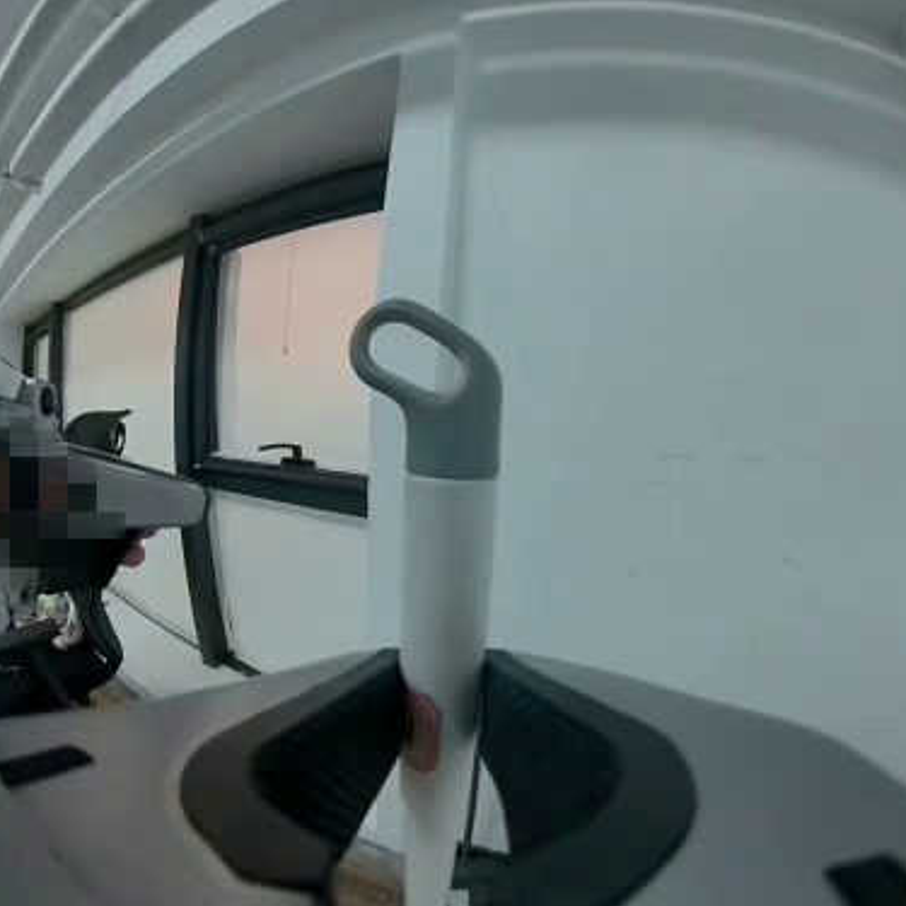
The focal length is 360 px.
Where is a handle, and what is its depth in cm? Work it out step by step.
Location: (453, 428)
Opposite edges: (402, 408), (492, 360)
Size in pixels = √((492 - 402)² + (408 - 360)²) = 102 px
Real size ≈ 2.3 cm
Distance from the camera = focal length · real size / size in pixels = 360 · 2.3 / 102 = 8.1 cm
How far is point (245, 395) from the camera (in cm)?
111.0
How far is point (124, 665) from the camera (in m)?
1.140
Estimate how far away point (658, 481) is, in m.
0.464
